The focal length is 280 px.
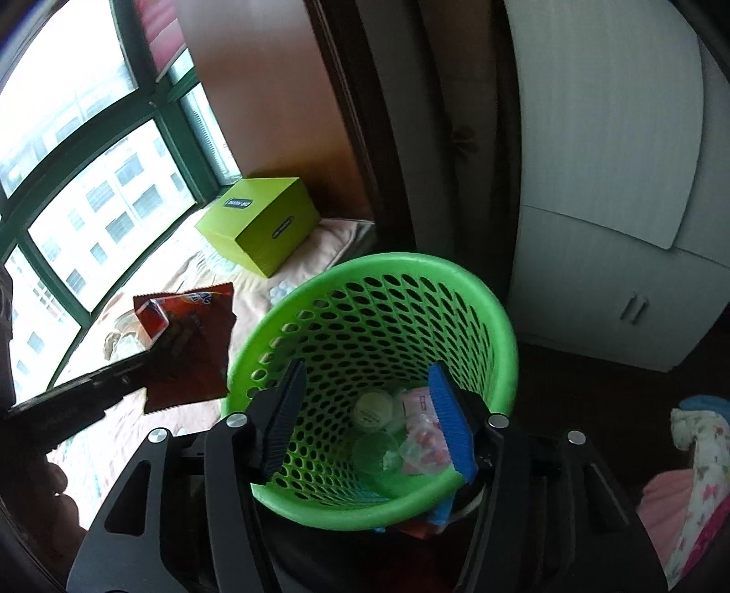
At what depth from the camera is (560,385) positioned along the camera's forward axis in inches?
26.73

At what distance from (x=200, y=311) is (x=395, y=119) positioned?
1.398 feet

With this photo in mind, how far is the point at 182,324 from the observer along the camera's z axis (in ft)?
0.495

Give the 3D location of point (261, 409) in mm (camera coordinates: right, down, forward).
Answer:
(-35, 38, 83)

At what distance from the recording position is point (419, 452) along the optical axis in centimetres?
33.9

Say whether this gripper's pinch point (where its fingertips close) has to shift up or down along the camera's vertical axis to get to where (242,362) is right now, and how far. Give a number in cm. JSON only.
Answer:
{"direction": "down", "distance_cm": 3.6}

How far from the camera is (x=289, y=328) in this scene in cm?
32.4

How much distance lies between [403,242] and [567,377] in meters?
0.683

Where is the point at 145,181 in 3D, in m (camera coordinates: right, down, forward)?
(-0.732, -0.375, 0.654)

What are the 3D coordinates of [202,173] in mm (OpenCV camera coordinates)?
(-568, -421, 784)

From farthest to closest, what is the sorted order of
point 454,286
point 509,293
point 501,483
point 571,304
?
point 509,293 → point 571,304 → point 454,286 → point 501,483

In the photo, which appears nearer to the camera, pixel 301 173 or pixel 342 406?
pixel 342 406

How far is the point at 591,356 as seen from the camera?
64.7 centimetres

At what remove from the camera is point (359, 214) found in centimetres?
43.2

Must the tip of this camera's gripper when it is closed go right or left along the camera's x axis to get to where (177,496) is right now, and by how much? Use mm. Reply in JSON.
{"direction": "left", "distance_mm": 52}

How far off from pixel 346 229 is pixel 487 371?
0.291 meters

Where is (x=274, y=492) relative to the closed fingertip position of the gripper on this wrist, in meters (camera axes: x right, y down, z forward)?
(-0.066, 0.103, 0.026)

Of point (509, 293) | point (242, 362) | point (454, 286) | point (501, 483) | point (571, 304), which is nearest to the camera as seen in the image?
point (501, 483)

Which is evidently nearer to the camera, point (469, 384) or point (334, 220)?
point (469, 384)

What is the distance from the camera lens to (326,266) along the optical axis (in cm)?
37.9

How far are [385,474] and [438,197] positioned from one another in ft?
1.916

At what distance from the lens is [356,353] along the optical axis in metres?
0.384

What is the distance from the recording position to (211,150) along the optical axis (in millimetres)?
780

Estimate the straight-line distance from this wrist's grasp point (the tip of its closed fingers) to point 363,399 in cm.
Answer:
29.9

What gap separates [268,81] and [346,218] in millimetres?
262

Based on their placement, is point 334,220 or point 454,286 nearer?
point 454,286

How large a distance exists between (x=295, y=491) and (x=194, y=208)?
0.967m
